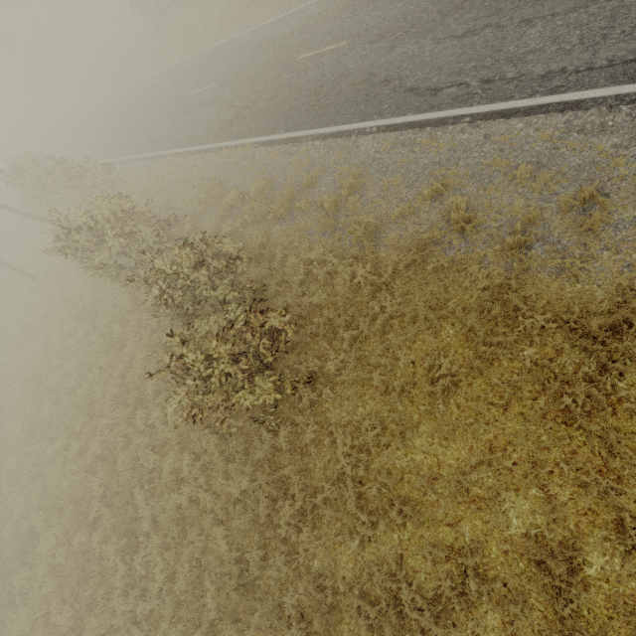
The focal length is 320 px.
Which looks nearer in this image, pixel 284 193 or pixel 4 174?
pixel 284 193

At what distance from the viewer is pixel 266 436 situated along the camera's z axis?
6.90m

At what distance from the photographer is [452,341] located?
6.02m

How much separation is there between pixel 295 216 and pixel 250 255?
1.78 metres

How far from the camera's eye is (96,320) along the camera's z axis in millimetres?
12867

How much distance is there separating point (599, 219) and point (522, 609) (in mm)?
5935

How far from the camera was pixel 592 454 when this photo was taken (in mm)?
4590

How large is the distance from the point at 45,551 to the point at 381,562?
10.1 meters

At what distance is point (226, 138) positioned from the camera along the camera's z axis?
1293 centimetres

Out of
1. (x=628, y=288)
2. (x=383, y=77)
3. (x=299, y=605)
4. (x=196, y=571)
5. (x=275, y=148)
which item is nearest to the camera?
(x=628, y=288)

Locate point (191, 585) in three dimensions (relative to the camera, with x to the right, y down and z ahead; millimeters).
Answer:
(-2703, 5714, 6785)

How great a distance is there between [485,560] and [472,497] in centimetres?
83

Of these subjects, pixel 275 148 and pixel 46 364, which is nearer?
pixel 275 148

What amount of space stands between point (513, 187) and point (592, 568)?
6.34 meters

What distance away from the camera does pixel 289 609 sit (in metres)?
5.75

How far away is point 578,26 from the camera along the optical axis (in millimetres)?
6652

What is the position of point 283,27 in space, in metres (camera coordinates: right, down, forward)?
(-1.49, -12.65, 13.84)

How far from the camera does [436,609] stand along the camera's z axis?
4637mm

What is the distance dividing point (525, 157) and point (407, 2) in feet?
24.6

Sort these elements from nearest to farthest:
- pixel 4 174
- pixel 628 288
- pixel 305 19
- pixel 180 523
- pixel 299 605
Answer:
pixel 628 288
pixel 299 605
pixel 180 523
pixel 305 19
pixel 4 174

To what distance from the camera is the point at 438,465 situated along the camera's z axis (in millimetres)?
5492

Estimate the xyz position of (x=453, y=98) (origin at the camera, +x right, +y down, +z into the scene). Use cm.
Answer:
(330, -532, 773)

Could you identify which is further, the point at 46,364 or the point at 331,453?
the point at 46,364
